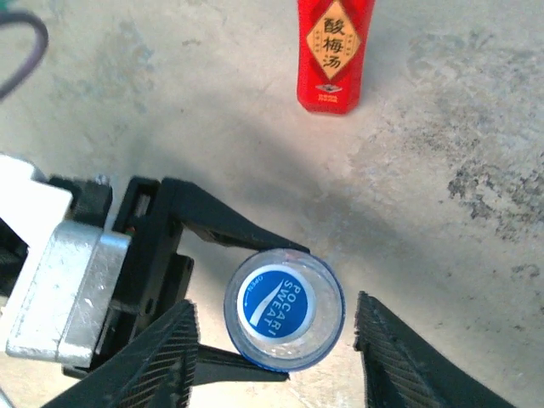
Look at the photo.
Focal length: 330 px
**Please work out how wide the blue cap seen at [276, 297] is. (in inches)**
about 1.2 in

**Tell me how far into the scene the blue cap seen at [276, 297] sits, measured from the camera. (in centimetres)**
about 12.7 cm

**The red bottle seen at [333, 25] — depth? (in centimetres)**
about 23.7 cm

